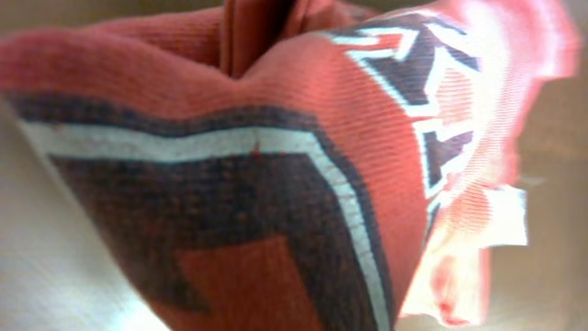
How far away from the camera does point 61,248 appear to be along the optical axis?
131mm

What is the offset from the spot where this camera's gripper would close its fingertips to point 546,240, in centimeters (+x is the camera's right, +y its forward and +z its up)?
(27.2, 22.5, -4.7)

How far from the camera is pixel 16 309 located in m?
0.124

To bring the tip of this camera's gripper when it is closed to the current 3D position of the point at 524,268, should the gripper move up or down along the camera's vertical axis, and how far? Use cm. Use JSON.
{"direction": "down", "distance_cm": 7.0}

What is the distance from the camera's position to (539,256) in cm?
31.4

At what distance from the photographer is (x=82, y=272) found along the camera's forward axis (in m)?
0.135

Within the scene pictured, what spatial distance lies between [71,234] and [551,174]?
428 millimetres

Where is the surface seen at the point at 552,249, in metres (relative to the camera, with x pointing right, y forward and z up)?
(0.283, 0.326, -0.092)

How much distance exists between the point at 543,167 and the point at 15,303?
432mm

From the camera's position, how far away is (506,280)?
287 millimetres

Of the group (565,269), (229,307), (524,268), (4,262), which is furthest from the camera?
(565,269)

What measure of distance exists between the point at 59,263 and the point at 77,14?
11.2cm

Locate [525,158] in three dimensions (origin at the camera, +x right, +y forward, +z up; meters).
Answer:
(0.232, 0.299, 0.008)

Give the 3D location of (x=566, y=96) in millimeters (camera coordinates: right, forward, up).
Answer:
(308, 337, 80)

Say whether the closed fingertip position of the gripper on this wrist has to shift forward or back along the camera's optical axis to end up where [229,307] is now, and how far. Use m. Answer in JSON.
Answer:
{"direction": "back", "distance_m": 0.039}

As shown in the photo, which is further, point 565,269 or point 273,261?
point 565,269

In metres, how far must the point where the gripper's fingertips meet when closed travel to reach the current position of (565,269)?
0.404

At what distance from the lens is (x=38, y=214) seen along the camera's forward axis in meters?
0.127

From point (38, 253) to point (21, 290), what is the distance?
0.016m

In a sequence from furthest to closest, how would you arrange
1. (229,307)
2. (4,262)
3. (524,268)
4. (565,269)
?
(565,269), (524,268), (4,262), (229,307)

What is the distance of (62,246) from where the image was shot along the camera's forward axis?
131mm

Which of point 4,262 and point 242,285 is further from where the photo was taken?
point 4,262

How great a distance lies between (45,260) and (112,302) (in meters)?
0.034

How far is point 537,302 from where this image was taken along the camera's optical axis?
31.3 centimetres

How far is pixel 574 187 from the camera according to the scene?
1.139 ft

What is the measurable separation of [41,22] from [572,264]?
51.6 cm

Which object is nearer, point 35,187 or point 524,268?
point 35,187
